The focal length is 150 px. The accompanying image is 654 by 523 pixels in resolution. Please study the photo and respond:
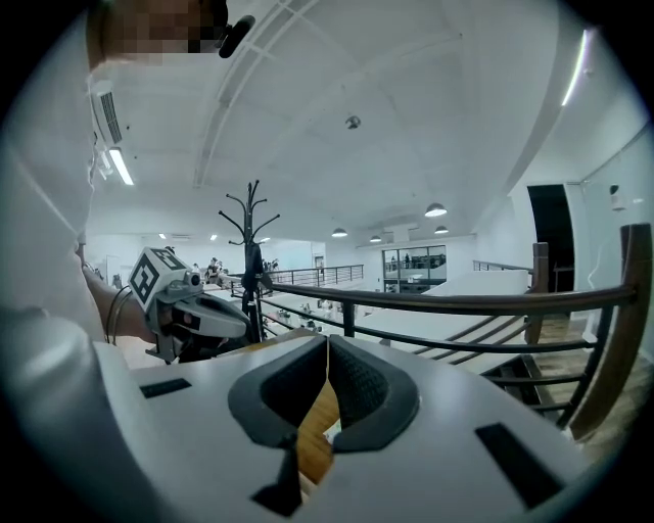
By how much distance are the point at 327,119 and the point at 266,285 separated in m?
2.88

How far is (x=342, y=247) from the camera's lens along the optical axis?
6143mm

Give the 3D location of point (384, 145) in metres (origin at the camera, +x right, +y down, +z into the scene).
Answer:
(1.179, -2.366, 2.650)

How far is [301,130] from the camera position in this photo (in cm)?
233.6

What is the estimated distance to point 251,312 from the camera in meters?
0.92

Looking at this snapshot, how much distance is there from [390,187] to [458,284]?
3.48 meters

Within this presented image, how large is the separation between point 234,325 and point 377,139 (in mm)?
3582

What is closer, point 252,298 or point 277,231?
point 252,298

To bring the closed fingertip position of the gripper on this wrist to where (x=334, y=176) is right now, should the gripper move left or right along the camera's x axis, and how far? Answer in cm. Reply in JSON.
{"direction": "right", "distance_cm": 19.6}

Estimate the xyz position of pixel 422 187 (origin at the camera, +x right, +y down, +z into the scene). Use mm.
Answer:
(2788, -2139, 3875)

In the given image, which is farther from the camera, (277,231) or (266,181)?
(277,231)

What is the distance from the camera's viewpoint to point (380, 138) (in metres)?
2.48

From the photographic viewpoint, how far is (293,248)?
5556mm

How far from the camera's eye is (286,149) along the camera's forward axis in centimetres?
279.8

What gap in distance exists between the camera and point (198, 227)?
11.633 feet

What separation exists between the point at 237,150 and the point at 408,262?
682.5 cm

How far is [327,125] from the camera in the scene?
224.5cm

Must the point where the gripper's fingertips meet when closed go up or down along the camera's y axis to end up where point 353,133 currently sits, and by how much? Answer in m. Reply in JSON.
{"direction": "up", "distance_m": 2.454}

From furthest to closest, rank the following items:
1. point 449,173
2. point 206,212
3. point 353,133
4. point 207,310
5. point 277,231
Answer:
point 277,231 → point 206,212 → point 449,173 → point 353,133 → point 207,310

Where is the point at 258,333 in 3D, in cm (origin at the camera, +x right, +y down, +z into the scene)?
(-45.8, 48.4, 91.4)

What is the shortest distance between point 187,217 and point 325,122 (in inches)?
162.04

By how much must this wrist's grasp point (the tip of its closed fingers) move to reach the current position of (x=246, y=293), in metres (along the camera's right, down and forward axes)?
(-0.509, 0.161, 0.806)

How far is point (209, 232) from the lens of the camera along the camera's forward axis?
3.77 metres

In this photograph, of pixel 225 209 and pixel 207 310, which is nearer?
pixel 207 310

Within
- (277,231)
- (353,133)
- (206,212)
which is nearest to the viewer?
(353,133)

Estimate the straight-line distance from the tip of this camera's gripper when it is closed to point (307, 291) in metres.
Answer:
1.09

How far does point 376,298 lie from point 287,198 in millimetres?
4609
